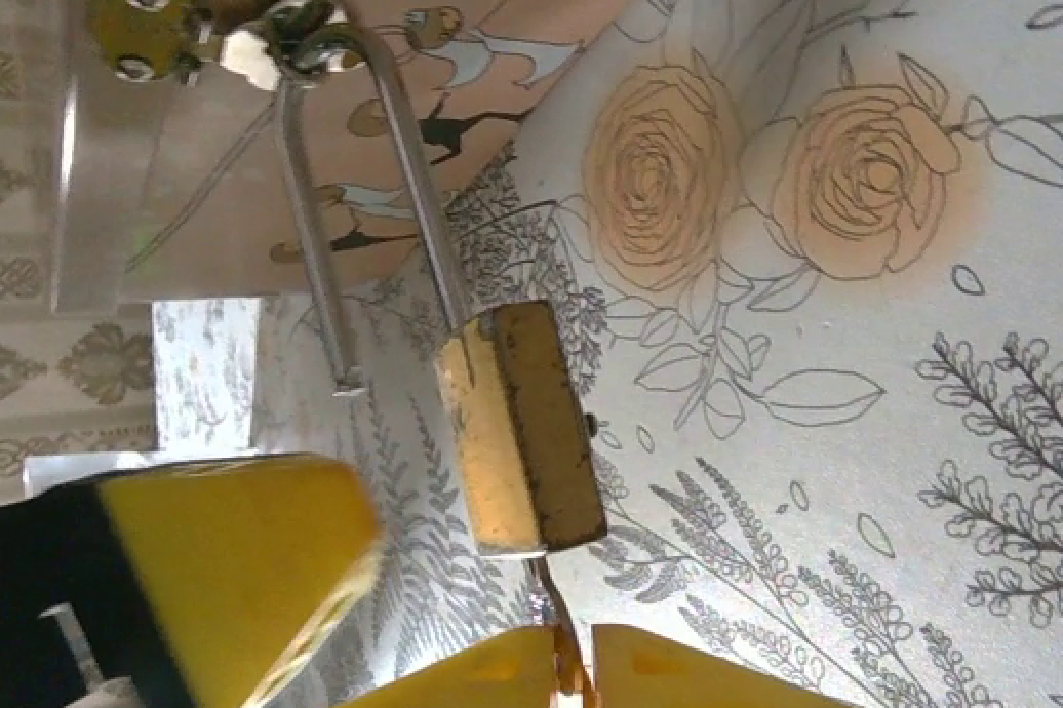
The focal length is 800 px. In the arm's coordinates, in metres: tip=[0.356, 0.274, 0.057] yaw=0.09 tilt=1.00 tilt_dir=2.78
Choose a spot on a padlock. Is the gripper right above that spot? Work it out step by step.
Padlock: pixel (518, 423)
Where the gripper would land: (815, 584)
Offset right in the picture ≈ 0.001 m
Offset up in the picture ≈ 0.029 m
Picture right, in the arm's axes = (cos(yaw), sin(yaw)) = (cos(0.09), sin(0.09)) = (0.996, 0.090)
Picture up, in the arm's axes = (-sin(yaw), cos(yaw)) = (-0.090, 0.996)
Move = offset right × picture right + offset up × picture up = 0.001 × (0.996, 0.090) + 0.029 × (-0.090, 0.996) = (-0.002, 0.029) m
Goal = tip + move = (0.356, 0.274) + (-0.002, 0.029) = (0.354, 0.303) m
Length of the move = √((-0.002)² + 0.029²) = 0.029 m
Lined up (within 0.02 m)? 0.029 ≥ 0.02, so no
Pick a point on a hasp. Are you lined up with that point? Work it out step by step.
Hasp: pixel (292, 37)
Where the gripper would land: (815, 584)
Offset right in the picture ≈ -0.047 m
Offset up in the picture ≈ 0.083 m
Picture right, in the arm's axes = (cos(yaw), sin(yaw)) = (cos(0.09), sin(0.09)) = (0.996, 0.090)
Picture up, in the arm's axes = (-sin(yaw), cos(yaw)) = (-0.090, 0.996)
Move = offset right × picture right + offset up × picture up = -0.047 × (0.996, 0.090) + 0.083 × (-0.090, 0.996) = (-0.054, 0.078) m
Goal = tip + move = (0.356, 0.274) + (-0.054, 0.078) = (0.302, 0.352) m
Length of the move = √((-0.054)² + 0.078²) = 0.095 m
Lined up (within 0.02 m)? 0.095 ≥ 0.02, so no
